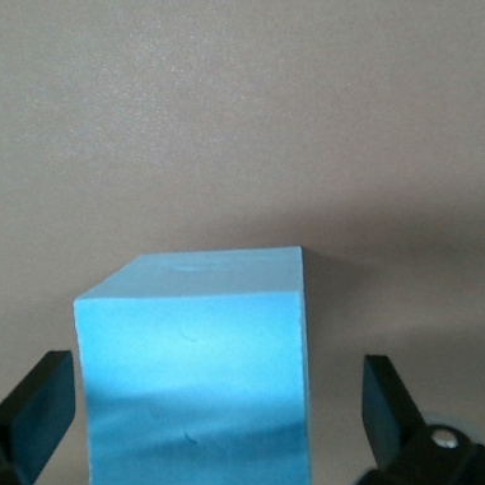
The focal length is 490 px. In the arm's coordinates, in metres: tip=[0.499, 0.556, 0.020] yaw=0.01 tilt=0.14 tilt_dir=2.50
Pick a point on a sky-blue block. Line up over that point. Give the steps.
Sky-blue block: pixel (191, 336)
Going straight down, the gripper lands at: (222, 364)
Error right in the image ≈ -0.001 m
Error up in the image ≈ 0.023 m
Image right, in the arm's axes = (cos(yaw), sin(yaw)) = (cos(0.01), sin(0.01)) = (1.000, 0.010)
Image up, in the arm's axes = (-sin(yaw), cos(yaw)) = (-0.010, 1.000)
Move = error right × image right + error up × image up = -0.001 × (1.000, 0.010) + 0.023 × (-0.010, 1.000) = (-0.001, 0.023) m
Goal = tip + move = (0.499, 0.556) + (-0.001, 0.023) = (0.498, 0.579) m
Distance to move = √((-0.001)² + 0.023²) = 0.023 m
Lined up before the move (within 0.02 m)? 0.023 ≥ 0.02, so no
